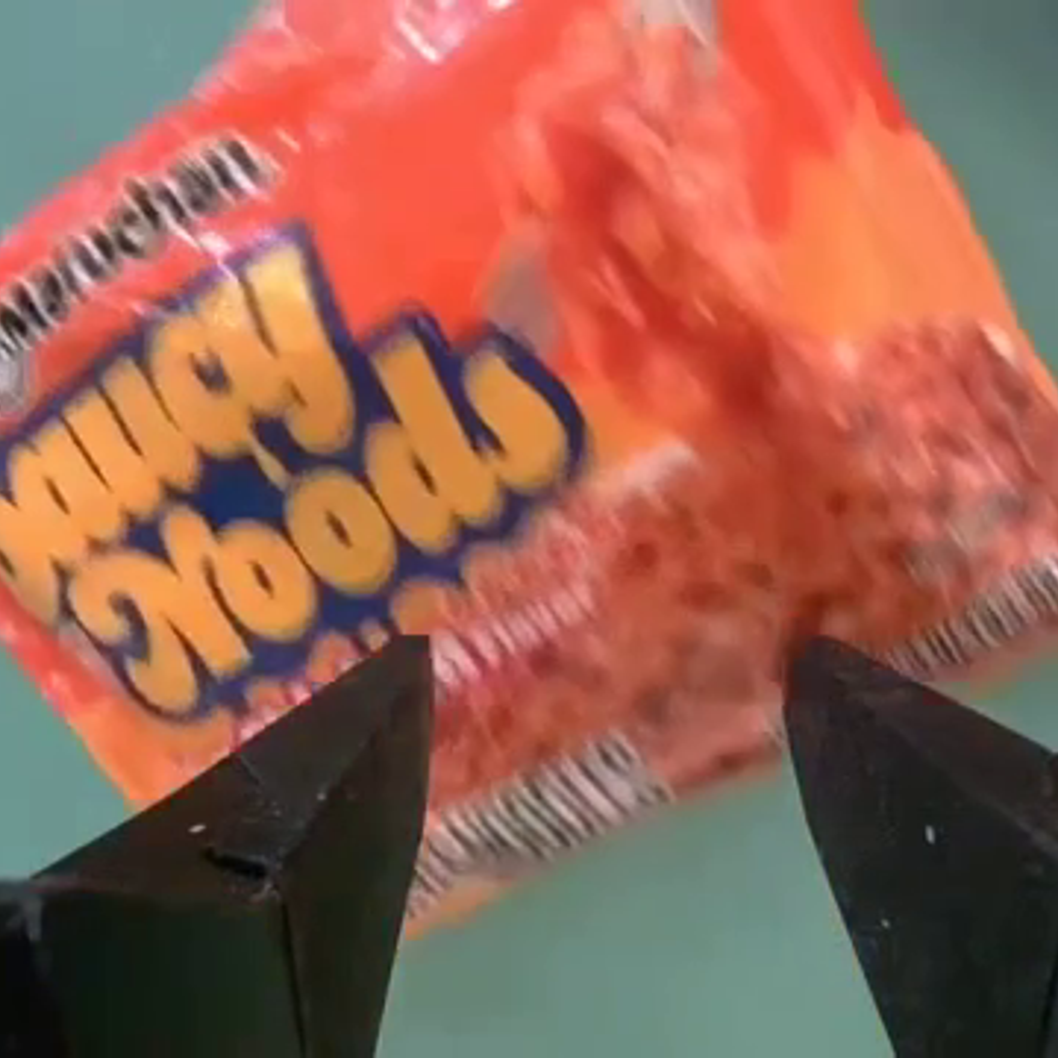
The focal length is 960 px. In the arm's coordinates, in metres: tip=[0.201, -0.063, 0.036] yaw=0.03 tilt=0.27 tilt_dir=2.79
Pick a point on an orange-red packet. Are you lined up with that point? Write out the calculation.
Orange-red packet: pixel (462, 501)
Going straight down, the gripper lands at: (649, 676)
Gap right in the image ≈ -0.021 m
Gap up in the image ≈ 0.021 m
Image right, in the arm's axes = (cos(yaw), sin(yaw)) = (cos(0.03), sin(0.03)) = (1.000, 0.030)
Image up, in the arm's axes = (-sin(yaw), cos(yaw)) = (-0.030, 1.000)
Move = gap right * image right + gap up * image up = -0.021 * (1.000, 0.030) + 0.021 * (-0.030, 1.000) = (-0.022, 0.020) m
Target = tip + move = (0.201, -0.063) + (-0.022, 0.020) = (0.179, -0.043) m
Distance to move = sqrt((-0.022)^2 + 0.020^2) = 0.030 m
Lined up (within 0.02 m)? 0.030 >= 0.02, so no
